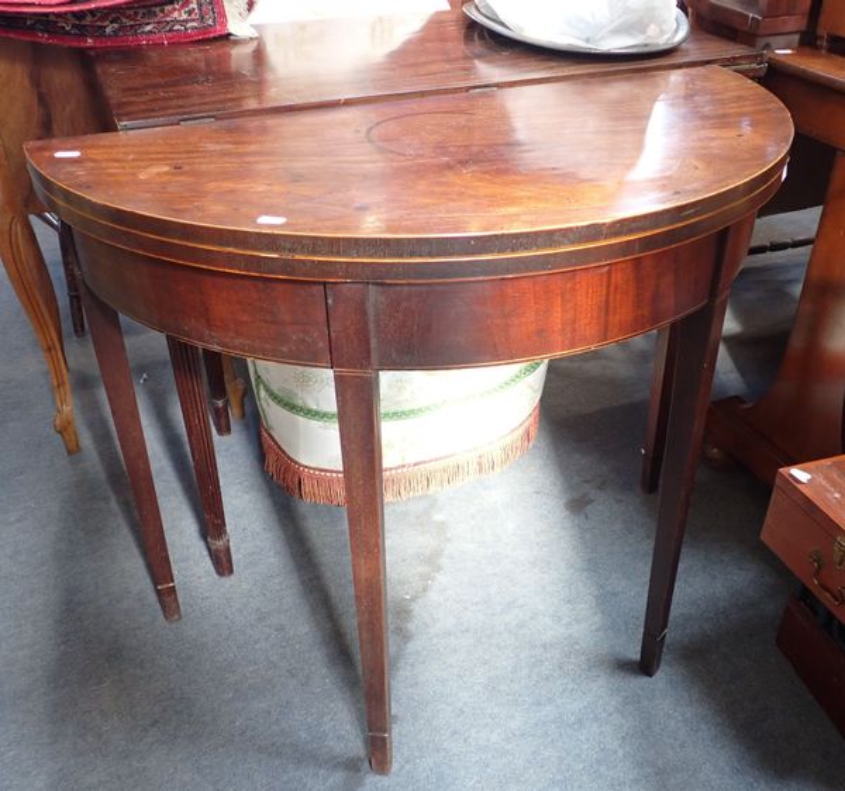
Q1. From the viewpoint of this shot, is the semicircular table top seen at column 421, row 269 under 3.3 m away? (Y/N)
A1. Y

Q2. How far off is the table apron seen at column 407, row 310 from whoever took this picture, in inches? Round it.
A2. Roughly 62 in from the viewpoint.

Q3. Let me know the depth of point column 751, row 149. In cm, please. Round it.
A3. The camera is 175 cm from point column 751, row 149.

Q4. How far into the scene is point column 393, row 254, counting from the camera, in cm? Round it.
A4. The camera is 154 cm from point column 393, row 254.

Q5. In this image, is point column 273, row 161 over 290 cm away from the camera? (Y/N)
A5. N

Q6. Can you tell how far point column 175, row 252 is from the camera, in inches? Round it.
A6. The depth is 63 in.

